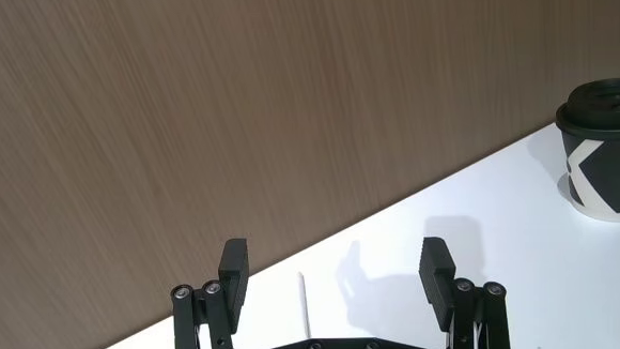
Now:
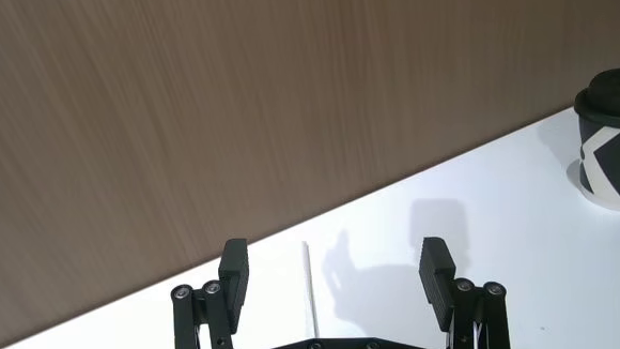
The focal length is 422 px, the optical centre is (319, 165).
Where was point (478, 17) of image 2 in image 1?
[457, 39]
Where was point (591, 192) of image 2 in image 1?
[581, 204]
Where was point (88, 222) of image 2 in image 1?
[83, 266]
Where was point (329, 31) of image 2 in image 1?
[310, 64]
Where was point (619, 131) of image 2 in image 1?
[600, 143]
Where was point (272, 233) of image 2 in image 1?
[268, 265]
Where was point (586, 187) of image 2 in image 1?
[576, 200]
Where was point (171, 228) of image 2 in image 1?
[167, 267]
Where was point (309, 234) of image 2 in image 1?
[304, 264]
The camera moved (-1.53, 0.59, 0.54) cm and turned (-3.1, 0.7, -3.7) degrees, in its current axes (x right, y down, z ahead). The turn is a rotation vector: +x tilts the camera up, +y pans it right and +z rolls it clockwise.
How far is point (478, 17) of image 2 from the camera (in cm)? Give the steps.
Match in image 1: (457, 39)
Lens distortion: small
Corrected for the turn = (457, 39) rotated by (3.1, -0.7, 3.7) degrees = (462, 23)
Parallax in x = 462 − 478 = -16 px
Pixels from centre = 462 − 319 = 143 px
Depth = (focal length × move right − pixels from centre × move ahead) ÷ parallax = (422 × (-1.53) − 143 × 0.54) ÷ (-16) = (-645.66 − 77.22) ÷ (-16) = -722.88 ÷ (-16) = 45.2 cm
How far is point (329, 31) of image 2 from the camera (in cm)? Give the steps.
Match in image 1: (310, 64)
Lens distortion: small
Corrected for the turn = (310, 64) rotated by (3.1, -0.7, 3.7) degrees = (312, 39)
Parallax in x = 312 − 329 = -17 px
Pixels from centre = 312 − 319 = -7 px
Depth = (focal length × move right − pixels from centre × move ahead) ÷ parallax = (422 × (-1.53) − (-7) × 0.54) ÷ (-17) = (-645.66 − (-3.78)) ÷ (-17) = -641.88 ÷ (-17) = 37.8 cm
